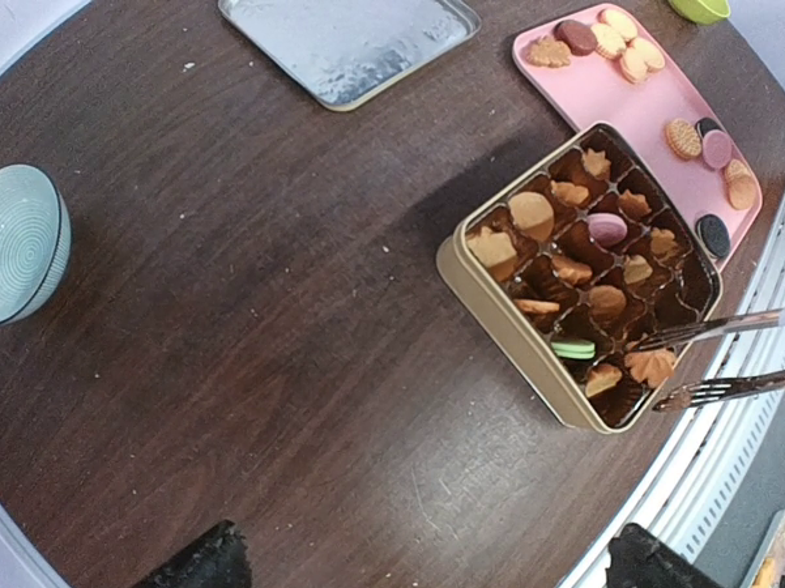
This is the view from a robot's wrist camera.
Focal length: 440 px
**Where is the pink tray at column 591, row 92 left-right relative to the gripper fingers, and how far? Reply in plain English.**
Seen from the wrist camera, the pink tray at column 591, row 92 is offset from the fingertips by 16.1 cm to the right.

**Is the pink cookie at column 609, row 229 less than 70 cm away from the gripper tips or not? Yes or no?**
yes

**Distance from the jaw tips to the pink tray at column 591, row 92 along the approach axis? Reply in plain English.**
The forward distance from the fingertips along the gripper's axis to the pink tray at column 591, row 92 is 37.7 cm.

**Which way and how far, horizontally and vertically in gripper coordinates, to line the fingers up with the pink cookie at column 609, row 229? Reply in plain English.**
Aligning the claw with the pink cookie at column 609, row 229 in the gripper frame takes 13.4 cm to the right and 2.8 cm up.

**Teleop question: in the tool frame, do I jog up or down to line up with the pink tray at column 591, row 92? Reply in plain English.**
For pointing at the pink tray at column 591, row 92, the required vertical shift in the gripper's own frame is up.

